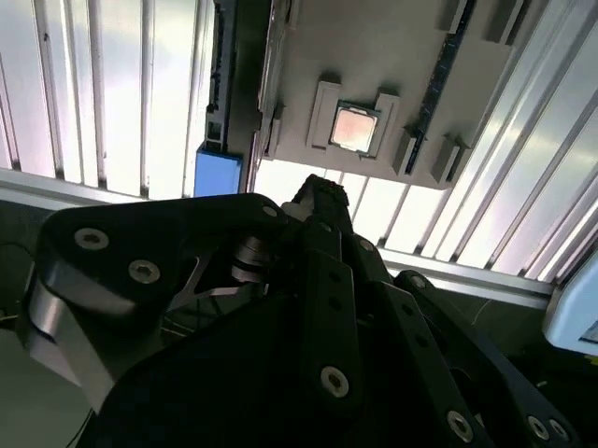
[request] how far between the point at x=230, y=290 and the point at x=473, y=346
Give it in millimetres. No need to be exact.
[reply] 69 millimetres
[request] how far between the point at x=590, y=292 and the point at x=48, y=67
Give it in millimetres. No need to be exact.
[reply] 534 millimetres
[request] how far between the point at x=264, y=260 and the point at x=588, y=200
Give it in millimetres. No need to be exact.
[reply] 370 millimetres
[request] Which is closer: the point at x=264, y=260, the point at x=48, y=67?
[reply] The point at x=264, y=260
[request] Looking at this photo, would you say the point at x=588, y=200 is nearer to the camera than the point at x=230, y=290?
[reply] No
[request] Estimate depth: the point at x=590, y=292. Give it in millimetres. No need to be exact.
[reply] 361 millimetres
